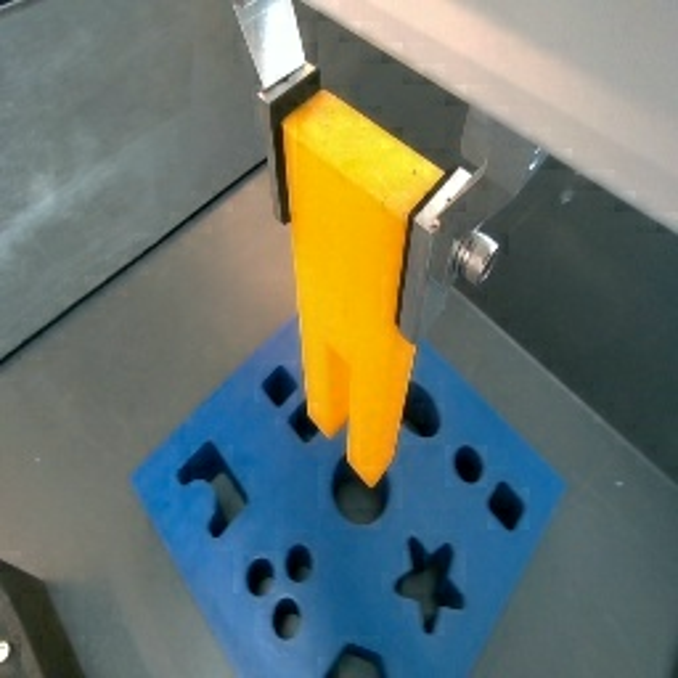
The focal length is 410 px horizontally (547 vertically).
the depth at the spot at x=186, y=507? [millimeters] 285 millimeters
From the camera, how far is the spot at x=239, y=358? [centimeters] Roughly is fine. 39 centimeters
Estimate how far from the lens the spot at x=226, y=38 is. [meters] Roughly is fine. 0.50 meters
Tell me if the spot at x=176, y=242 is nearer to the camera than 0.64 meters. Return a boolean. True
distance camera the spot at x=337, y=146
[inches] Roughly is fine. 5 inches
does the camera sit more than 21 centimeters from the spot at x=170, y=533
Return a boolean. True
